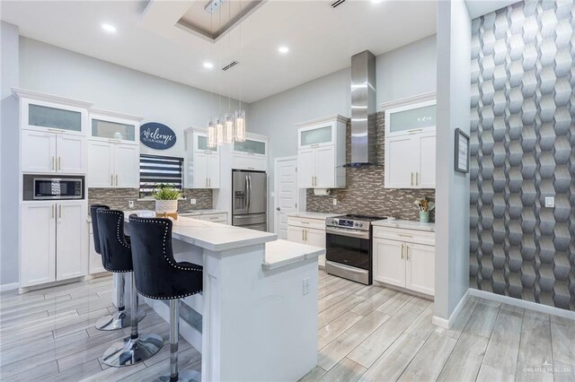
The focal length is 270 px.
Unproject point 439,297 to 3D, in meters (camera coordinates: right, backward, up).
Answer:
(1.56, -2.73, -1.09)

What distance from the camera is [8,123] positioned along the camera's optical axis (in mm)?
3617

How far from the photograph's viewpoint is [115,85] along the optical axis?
15.7 ft

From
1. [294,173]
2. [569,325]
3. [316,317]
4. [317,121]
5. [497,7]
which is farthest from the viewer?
[294,173]

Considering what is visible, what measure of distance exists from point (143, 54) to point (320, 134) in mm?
3297

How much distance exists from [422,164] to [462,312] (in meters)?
1.87

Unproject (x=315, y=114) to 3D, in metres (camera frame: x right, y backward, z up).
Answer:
(0.59, -5.52, 1.59)

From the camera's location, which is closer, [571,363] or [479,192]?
[571,363]

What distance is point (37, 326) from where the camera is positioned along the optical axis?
8.86 feet

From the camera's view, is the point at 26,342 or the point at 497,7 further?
the point at 497,7

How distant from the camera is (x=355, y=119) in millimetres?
4469

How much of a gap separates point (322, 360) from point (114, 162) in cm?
430

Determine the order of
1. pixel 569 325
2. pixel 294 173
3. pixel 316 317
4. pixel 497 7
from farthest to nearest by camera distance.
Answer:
pixel 294 173 > pixel 497 7 > pixel 569 325 > pixel 316 317

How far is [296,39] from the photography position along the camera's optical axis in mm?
4031

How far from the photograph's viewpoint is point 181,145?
18.5 feet

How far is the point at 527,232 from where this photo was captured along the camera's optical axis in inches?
122

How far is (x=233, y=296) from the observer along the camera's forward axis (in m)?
1.58

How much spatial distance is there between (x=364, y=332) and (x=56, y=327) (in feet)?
10.1

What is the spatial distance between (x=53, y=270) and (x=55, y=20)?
3.41 metres

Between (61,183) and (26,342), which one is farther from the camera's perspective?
(61,183)

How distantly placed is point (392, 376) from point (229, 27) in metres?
3.84

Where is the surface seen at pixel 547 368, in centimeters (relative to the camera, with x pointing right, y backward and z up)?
(201, -206, -138)

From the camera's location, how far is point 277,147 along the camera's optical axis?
20.9ft
